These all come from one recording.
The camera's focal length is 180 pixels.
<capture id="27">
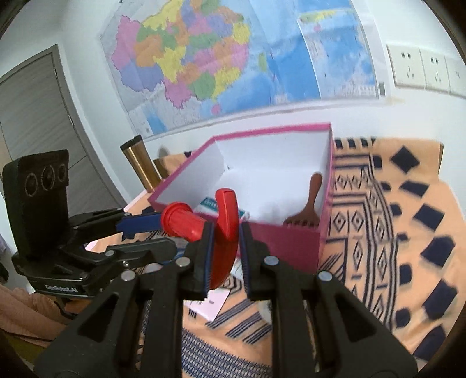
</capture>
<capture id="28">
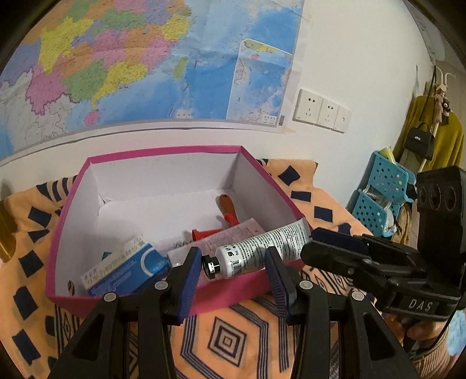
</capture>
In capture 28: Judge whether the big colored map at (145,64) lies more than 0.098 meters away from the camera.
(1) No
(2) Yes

(2) Yes

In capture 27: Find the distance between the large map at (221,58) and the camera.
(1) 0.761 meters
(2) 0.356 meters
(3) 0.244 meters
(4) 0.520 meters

(2) 0.356 meters

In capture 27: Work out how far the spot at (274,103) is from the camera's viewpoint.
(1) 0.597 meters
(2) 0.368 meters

(2) 0.368 meters

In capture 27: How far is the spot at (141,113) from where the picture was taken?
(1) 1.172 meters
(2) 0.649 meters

(2) 0.649 meters

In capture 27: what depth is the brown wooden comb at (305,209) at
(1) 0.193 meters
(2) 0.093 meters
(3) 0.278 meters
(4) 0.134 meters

(3) 0.278 meters

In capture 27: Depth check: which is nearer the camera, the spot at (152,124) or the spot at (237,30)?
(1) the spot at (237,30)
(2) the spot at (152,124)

(1) the spot at (237,30)

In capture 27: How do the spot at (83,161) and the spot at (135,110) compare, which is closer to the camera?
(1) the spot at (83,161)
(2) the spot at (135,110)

(2) the spot at (135,110)

